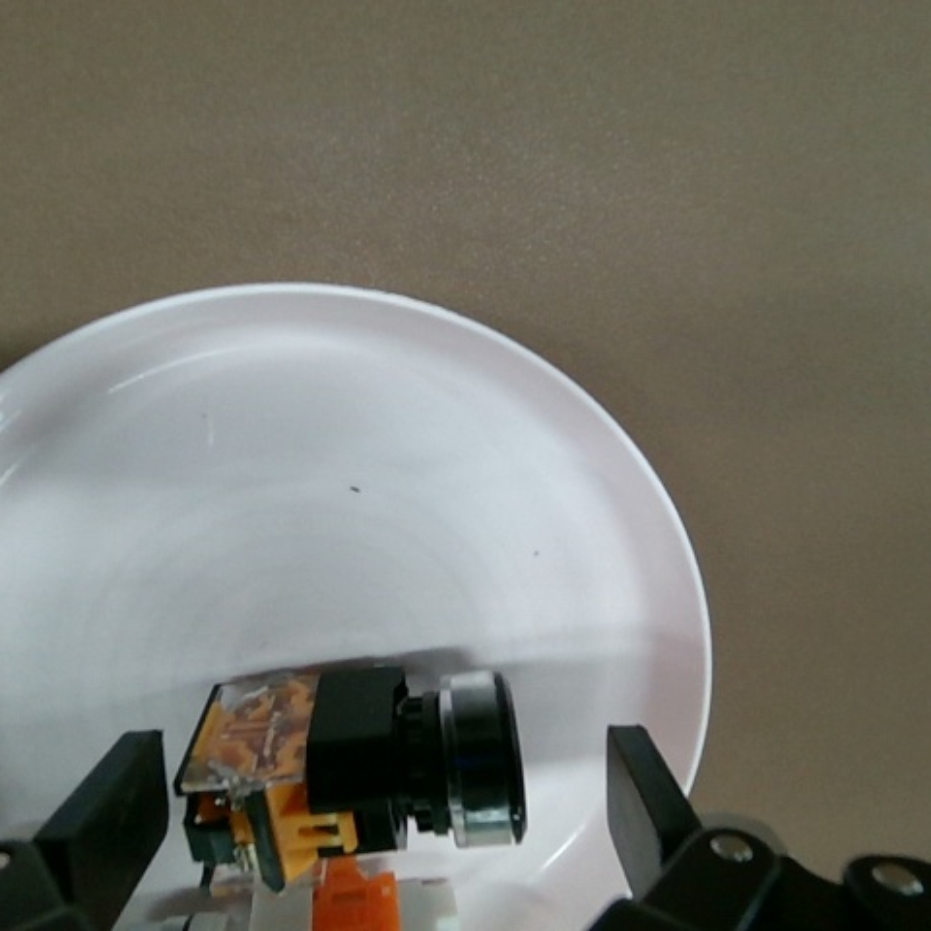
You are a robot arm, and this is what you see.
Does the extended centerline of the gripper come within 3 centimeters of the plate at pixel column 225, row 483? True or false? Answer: false
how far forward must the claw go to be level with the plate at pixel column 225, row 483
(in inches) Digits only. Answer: 0.3
